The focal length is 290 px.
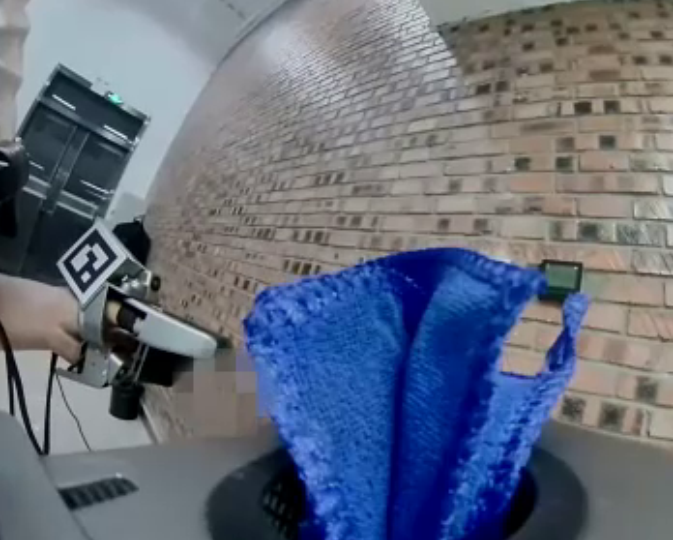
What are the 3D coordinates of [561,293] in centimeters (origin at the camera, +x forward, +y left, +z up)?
(47.1, -44.6, -5.2)

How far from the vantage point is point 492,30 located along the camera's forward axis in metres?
0.768

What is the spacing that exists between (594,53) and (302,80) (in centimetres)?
157.9

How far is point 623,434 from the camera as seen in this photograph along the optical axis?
0.329 m

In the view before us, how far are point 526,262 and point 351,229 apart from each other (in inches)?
22.42

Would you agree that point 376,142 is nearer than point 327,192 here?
Yes

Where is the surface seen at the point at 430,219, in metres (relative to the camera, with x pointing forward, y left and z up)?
(0.762, -0.252, 0.139)

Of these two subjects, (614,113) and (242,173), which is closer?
(614,113)

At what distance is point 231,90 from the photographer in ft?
9.275

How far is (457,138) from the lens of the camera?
2.507 feet

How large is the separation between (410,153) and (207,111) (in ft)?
10.851

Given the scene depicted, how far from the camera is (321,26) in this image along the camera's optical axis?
1832 mm

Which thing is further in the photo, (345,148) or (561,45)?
(345,148)

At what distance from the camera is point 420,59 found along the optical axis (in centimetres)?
97.6

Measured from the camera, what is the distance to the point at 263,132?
68.88 inches

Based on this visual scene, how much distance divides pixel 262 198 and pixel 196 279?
27.95 inches

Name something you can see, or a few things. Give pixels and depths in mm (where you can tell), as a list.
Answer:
- panel (559,277): 480 mm
- bright blue knitted cloth (399,390)

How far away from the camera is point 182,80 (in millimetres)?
3955
